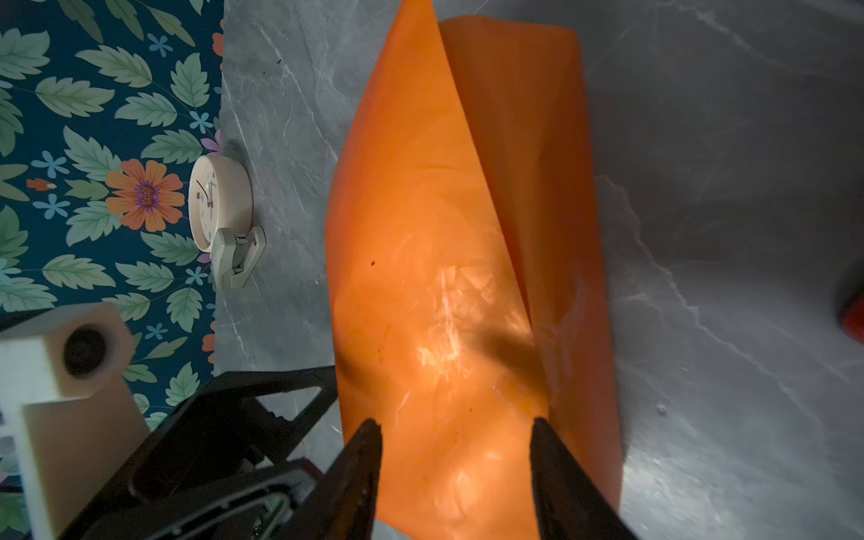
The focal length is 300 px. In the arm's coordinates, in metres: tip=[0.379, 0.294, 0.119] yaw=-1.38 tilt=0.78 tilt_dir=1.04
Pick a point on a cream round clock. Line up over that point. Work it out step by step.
Cream round clock: pixel (220, 188)
Where the gripper would land: (474, 415)
Gap right in the picture ≈ -0.413 m
Gap up in the picture ≈ 0.146 m
Picture right, in the arm's axes = (cos(yaw), sin(yaw)) = (cos(-1.38), sin(-1.38)) = (0.190, -0.982)
Picture up, in the arm's axes = (-sin(yaw), cos(yaw)) = (0.982, 0.190)
Move = gap right * picture right + gap up * picture up = -0.413 * (0.190, -0.982) + 0.146 * (0.982, 0.190) = (0.065, 0.433) m
New position = tip + move = (0.379, 0.294) + (0.065, 0.433) = (0.444, 0.727) m
Length of the move = sqrt(0.065^2 + 0.433^2) = 0.438 m
Lined up already (within 0.02 m)? 0.438 >= 0.02, so no
